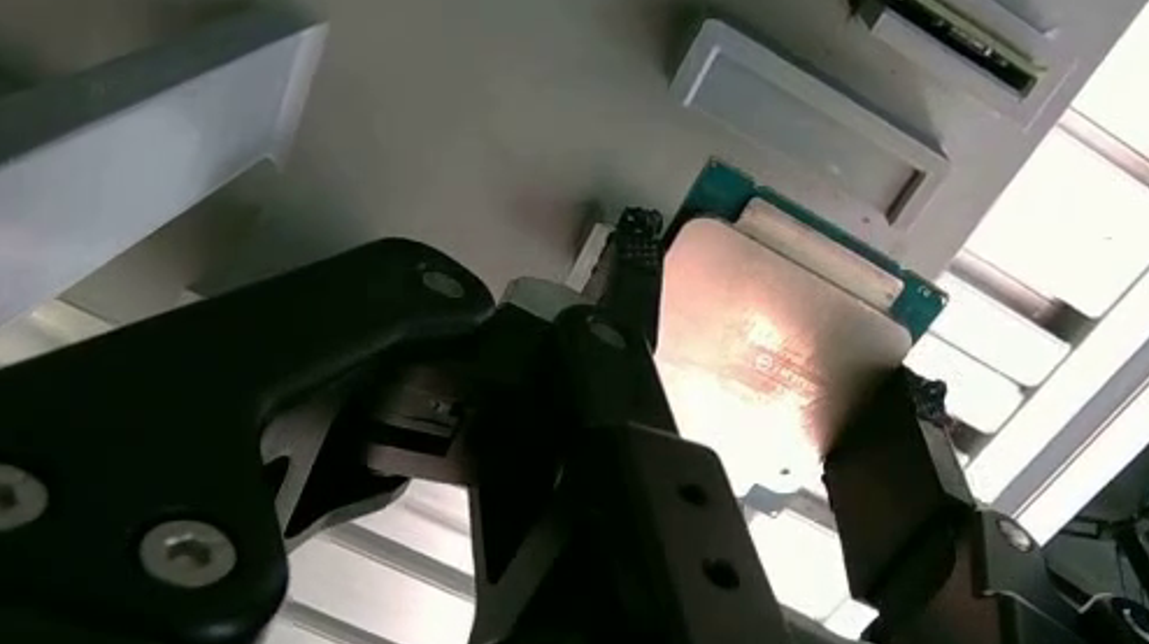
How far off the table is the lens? approx. 0.20 m
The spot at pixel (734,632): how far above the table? approx. 0.15 m
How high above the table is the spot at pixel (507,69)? approx. 0.00 m
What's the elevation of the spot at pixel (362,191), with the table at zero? approx. 0.00 m
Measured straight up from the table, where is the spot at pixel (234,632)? approx. 0.16 m
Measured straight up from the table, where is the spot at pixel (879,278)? approx. 0.07 m
